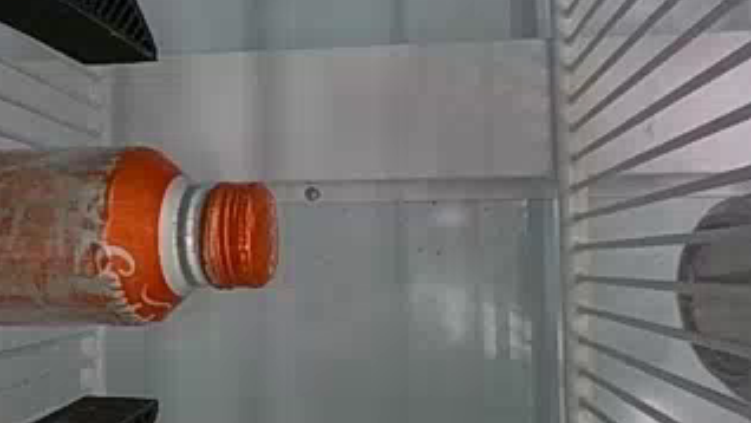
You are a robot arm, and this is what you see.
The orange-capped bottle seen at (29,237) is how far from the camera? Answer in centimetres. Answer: 15.6 cm
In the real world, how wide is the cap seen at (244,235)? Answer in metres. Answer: 0.026 m
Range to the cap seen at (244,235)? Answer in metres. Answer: 0.165 m
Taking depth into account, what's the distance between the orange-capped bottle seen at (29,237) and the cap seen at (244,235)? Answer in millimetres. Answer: 65 mm
